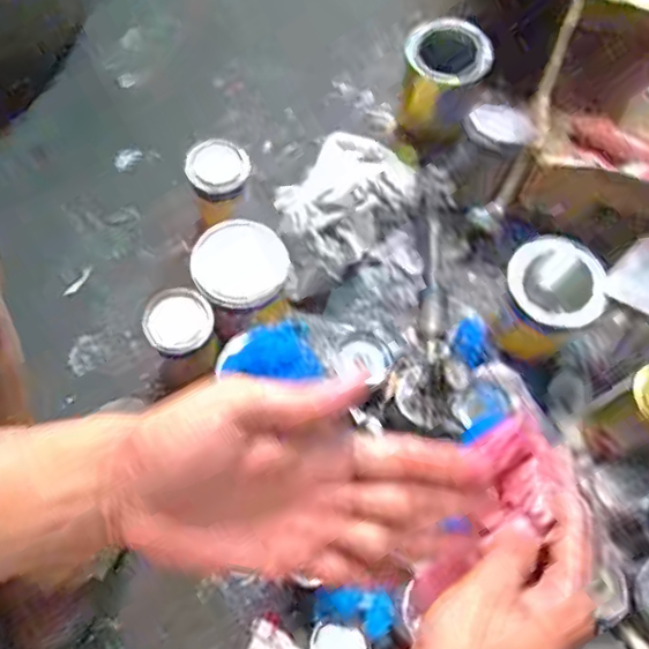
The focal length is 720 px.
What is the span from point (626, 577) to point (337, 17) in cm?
89.4

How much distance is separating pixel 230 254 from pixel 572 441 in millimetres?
446

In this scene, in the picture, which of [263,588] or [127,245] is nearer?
[263,588]

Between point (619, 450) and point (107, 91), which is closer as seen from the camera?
point (619, 450)

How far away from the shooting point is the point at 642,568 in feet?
2.450

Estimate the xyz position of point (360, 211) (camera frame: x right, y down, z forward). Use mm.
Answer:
(46, -143, 911)

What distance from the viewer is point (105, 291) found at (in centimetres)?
91.1

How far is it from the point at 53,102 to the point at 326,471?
0.848 m

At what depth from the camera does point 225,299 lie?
79.0 centimetres

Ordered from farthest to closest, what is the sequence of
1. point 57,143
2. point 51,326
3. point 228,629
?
point 57,143 → point 51,326 → point 228,629

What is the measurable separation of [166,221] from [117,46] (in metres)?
0.292

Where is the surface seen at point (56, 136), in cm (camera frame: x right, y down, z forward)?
(-37.5, -26.2, 98.3)

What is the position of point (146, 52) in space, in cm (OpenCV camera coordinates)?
(-26.3, -40.1, 104.0)

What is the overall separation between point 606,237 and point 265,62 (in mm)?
561

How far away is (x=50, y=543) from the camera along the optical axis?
0.336 metres

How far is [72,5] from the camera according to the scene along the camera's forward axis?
991mm

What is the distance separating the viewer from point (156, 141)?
100.0 centimetres

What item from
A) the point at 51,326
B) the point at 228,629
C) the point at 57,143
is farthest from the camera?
the point at 57,143

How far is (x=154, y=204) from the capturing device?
0.955 m

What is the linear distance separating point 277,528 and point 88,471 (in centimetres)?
9.5

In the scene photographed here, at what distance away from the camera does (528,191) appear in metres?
0.935

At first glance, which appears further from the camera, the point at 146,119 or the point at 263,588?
the point at 146,119

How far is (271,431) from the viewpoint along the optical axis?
0.337 metres
